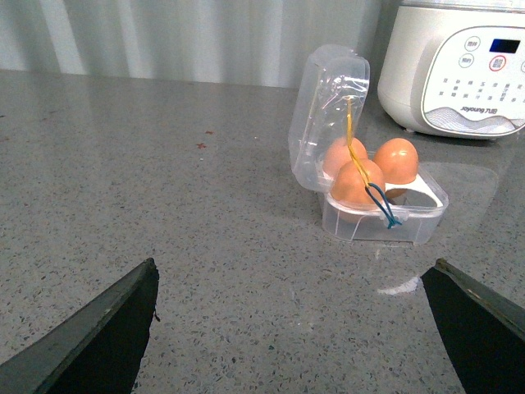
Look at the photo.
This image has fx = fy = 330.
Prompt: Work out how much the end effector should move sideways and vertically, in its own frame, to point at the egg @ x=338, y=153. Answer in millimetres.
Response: 55 mm to the right, then 33 mm down

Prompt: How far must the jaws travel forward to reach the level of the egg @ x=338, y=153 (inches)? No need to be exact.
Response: 7 in

